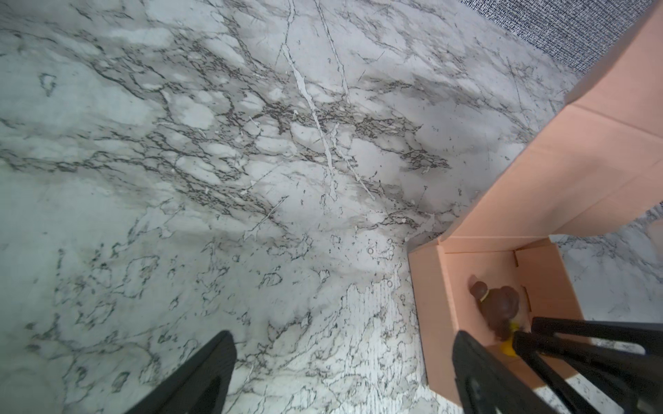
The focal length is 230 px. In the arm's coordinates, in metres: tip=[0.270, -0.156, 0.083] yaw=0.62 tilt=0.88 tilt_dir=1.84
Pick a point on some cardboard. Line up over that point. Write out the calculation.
Cardboard: pixel (583, 180)
Where the gripper would land: (297, 324)
Error right in the picture ≈ 0.163 m
Error up in the picture ≈ 0.084 m
Picture right, in the arm's axes = (cos(yaw), sin(yaw)) = (cos(0.62), sin(0.62)) = (0.814, 0.581)
Picture up, in the arm's axes = (-sin(yaw), cos(yaw)) = (-0.581, 0.814)
Move = error right × picture right + error up × picture up = 0.163 × (0.814, 0.581) + 0.084 × (-0.581, 0.814) = (0.084, 0.163) m
Goal = tip + move = (0.270, -0.156) + (0.084, 0.163) = (0.354, 0.007) m
Distance to move = √(0.084² + 0.163²) = 0.183 m
Already lined up (within 0.02 m)? 0.183 ≥ 0.02, so no
